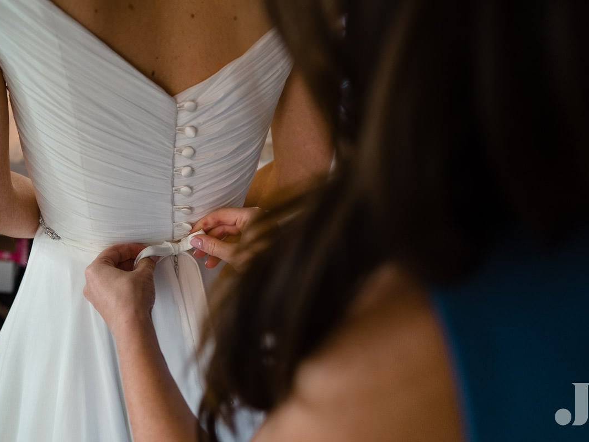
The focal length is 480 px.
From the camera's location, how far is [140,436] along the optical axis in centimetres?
55

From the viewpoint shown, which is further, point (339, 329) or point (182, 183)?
point (182, 183)

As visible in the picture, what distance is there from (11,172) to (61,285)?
0.22 meters

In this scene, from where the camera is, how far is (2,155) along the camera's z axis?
712mm

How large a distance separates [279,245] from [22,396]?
0.73m

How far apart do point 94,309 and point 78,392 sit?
138 millimetres

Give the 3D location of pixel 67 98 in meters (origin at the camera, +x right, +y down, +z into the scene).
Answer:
(-0.31, -0.17, 0.64)

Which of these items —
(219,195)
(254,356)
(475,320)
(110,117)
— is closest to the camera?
(475,320)

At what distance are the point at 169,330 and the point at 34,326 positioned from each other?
24 cm

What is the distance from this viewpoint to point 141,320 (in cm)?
65

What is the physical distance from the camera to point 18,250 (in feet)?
5.57

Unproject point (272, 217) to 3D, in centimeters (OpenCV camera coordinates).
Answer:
(-2, 0, 43)

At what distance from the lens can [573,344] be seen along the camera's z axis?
330 mm

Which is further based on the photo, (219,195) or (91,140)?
(219,195)

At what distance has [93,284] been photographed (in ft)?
2.30

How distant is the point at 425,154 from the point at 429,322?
111mm

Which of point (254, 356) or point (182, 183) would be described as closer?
point (254, 356)

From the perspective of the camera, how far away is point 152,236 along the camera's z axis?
2.76 feet

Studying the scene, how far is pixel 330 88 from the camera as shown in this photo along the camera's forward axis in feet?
1.17

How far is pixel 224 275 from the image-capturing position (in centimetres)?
83

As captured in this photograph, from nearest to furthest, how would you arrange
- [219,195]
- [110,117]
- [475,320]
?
[475,320] < [110,117] < [219,195]

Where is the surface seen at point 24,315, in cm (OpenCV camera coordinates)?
(-49, 17, 86)

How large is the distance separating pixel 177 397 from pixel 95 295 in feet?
0.71
